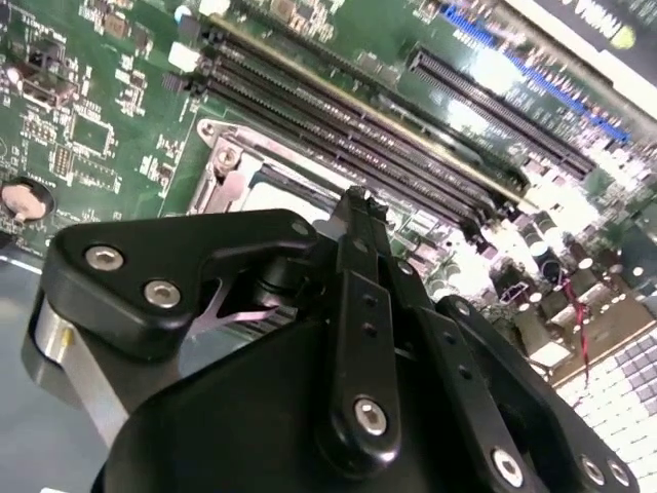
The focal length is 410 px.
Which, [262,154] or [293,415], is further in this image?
[262,154]

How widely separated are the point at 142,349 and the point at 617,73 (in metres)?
0.113

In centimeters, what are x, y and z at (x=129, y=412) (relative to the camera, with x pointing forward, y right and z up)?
(6.2, -3.0, -2.6)

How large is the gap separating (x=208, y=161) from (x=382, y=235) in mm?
89

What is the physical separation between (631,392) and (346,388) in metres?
0.178

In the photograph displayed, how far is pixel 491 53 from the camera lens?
5.94 inches

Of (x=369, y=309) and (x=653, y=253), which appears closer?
(x=369, y=309)

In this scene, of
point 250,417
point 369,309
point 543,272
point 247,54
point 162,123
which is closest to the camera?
point 250,417

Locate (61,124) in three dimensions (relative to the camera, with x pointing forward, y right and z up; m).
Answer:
(0.177, -0.117, 0.053)

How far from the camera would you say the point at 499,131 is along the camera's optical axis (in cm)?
16.8

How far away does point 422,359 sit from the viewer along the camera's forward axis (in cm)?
8.8

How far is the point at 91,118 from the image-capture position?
6.86 inches

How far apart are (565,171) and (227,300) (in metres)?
0.147

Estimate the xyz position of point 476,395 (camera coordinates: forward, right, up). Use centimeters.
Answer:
(7.7, 2.8, -2.9)

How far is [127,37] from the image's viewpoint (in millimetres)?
154

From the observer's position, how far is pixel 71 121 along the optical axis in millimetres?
176

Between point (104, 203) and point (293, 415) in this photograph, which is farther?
point (104, 203)

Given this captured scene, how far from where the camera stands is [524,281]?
0.673 ft

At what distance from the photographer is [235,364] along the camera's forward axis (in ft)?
0.228

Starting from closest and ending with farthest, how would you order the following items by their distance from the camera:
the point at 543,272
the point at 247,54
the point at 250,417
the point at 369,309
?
the point at 250,417 < the point at 369,309 < the point at 247,54 < the point at 543,272

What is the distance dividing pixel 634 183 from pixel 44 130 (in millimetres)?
264

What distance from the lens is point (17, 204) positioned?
197mm

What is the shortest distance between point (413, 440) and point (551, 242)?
16.3cm
